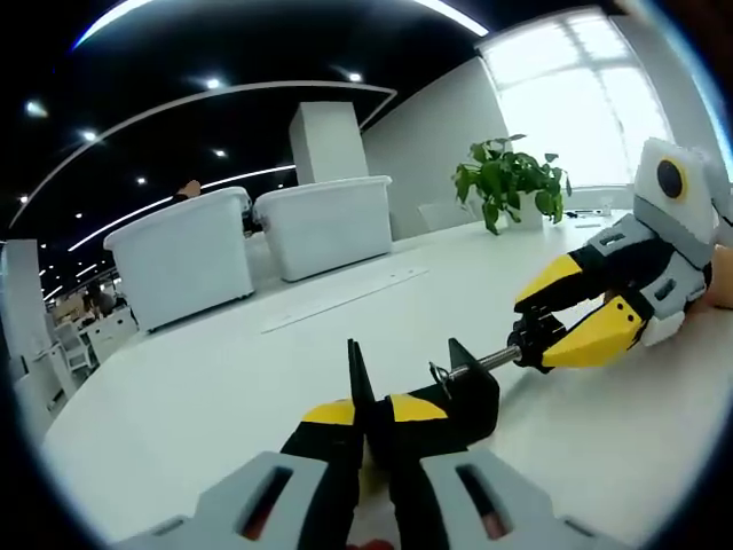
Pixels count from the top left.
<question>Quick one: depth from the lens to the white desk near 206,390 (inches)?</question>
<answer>7 in</answer>
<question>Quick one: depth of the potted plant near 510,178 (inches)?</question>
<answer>23 in</answer>
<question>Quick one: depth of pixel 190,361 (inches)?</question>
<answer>9 in</answer>
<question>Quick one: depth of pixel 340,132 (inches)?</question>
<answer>107 in</answer>
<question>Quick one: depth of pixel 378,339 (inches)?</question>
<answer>9 in</answer>
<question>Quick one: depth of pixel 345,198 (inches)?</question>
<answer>24 in</answer>
